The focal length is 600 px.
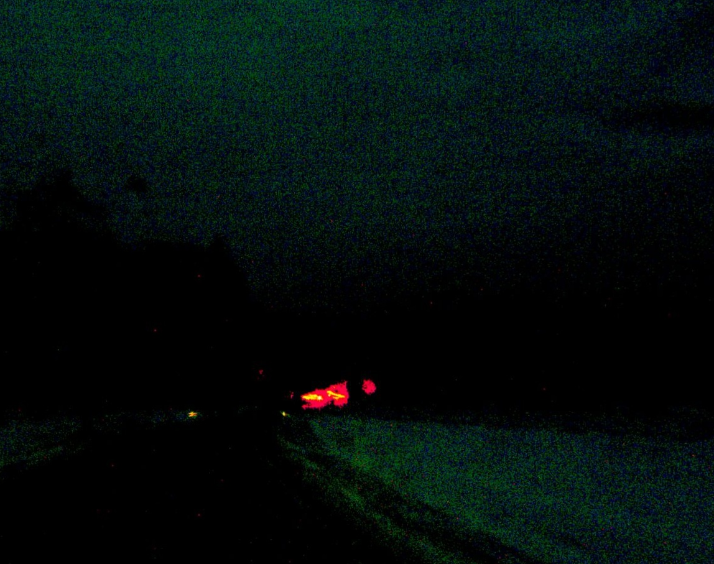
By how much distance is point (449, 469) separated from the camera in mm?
16565

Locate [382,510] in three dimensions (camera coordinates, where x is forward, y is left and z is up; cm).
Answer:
(859, -38, -320)

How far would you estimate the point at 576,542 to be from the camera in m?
7.85

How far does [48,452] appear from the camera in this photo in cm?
1791

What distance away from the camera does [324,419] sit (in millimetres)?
10184

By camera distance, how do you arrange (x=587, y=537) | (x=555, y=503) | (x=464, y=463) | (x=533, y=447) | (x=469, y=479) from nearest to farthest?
(x=587, y=537) → (x=555, y=503) → (x=469, y=479) → (x=464, y=463) → (x=533, y=447)

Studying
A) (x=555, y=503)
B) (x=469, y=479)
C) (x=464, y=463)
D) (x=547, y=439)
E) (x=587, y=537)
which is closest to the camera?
(x=587, y=537)

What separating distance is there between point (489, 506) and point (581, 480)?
5604 millimetres

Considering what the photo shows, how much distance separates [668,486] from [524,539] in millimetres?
7714

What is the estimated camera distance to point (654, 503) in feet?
38.6

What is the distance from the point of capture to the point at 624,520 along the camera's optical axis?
1031cm

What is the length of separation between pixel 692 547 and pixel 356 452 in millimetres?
12578

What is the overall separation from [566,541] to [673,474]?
36.0ft

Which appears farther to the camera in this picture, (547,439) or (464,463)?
(547,439)

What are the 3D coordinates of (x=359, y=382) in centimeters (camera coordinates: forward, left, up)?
(1227, -2, -197)

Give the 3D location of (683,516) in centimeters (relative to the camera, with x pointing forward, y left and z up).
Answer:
(1071, -499, -374)

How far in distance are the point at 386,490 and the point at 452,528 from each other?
2.45 m

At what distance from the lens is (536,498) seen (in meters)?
12.4

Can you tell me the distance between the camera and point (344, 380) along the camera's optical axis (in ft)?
40.3

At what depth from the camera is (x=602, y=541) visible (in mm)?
8067

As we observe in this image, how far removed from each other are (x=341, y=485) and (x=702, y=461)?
15884 mm

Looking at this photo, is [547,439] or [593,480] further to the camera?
[547,439]
